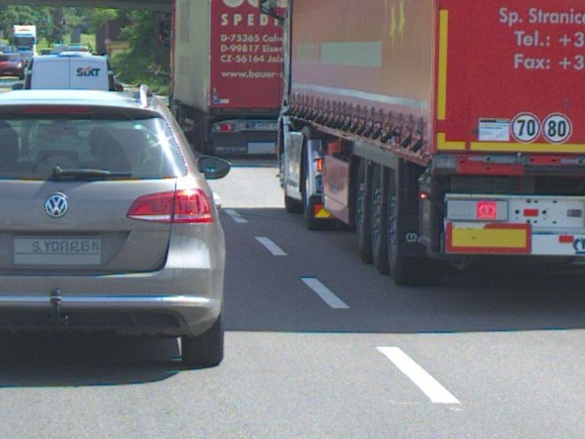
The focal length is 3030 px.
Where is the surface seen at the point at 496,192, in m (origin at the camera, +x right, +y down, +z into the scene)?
(1.33, -0.17, 19.81)

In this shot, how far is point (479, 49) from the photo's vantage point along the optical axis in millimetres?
19280

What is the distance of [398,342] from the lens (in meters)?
18.6

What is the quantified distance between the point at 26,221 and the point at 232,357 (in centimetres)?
140

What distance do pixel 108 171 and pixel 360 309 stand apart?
6.55m

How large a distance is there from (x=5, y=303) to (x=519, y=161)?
5.55 metres

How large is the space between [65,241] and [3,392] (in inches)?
38.6

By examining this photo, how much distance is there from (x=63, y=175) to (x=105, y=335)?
2.67 ft

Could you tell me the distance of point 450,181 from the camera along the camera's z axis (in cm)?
2181

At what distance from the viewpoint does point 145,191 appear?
1467cm

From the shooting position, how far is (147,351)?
48.4ft

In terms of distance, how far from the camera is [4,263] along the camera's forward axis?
14.7m

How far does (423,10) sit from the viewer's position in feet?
72.6

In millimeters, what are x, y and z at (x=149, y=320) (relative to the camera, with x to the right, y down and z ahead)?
(-687, 483, 14578)

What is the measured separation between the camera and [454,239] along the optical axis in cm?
1986

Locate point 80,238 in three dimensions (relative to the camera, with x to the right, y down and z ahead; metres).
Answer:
(-1.17, 0.11, 16.71)

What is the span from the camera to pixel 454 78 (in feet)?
63.9

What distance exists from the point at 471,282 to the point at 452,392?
21.7 feet
